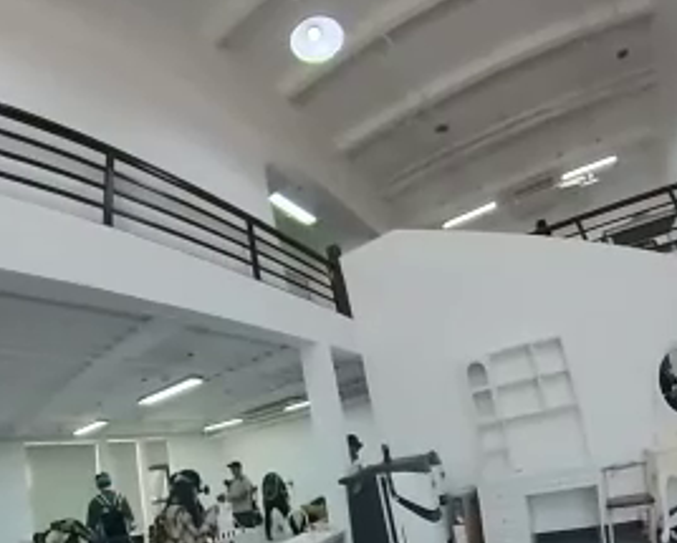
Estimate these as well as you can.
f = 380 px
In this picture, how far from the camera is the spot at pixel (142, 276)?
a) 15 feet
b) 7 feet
b) 7 feet
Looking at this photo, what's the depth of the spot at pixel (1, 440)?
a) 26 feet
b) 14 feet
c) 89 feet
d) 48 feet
b) 14 feet
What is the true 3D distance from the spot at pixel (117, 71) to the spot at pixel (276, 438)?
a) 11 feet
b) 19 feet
b) 19 feet
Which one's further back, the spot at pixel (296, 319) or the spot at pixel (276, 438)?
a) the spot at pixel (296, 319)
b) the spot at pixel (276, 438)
b) the spot at pixel (276, 438)
